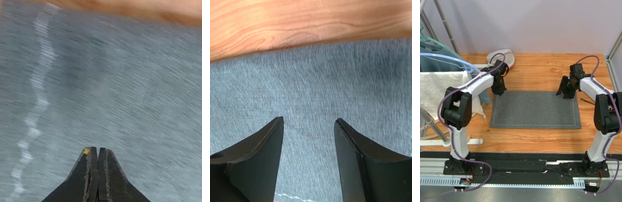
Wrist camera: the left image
Query: Give me the direct distance from the point at 157,20 to the point at 46,86. (Unit: cm) Digits only.
Result: 6.1
Query: Report the depth value at the point at 46,86. (Unit: cm) Digits only.
Result: 18.5
Query: What's the depth to the point at 113,38 (cm)? Digits only.
Result: 17.7
Query: distance from camera to the point at 201,119 (cm)? Digits only.
Result: 19.8
